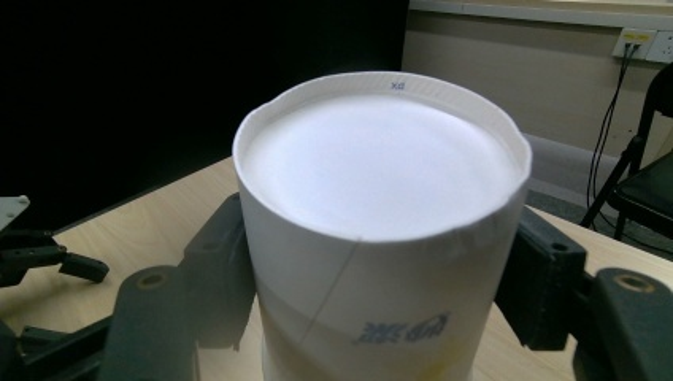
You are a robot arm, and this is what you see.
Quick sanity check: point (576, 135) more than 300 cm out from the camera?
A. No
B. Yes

A.

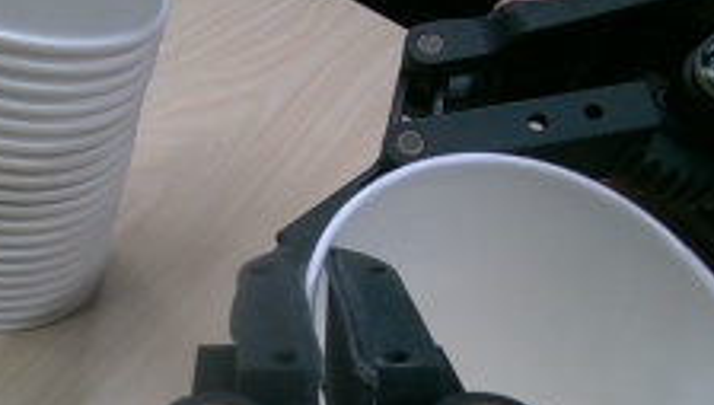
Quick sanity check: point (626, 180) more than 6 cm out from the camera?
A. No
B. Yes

B.

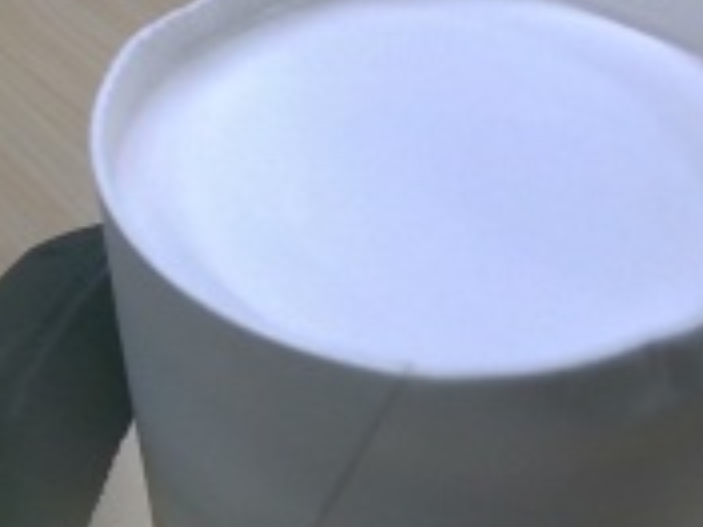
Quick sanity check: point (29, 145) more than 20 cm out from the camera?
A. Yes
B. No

A.

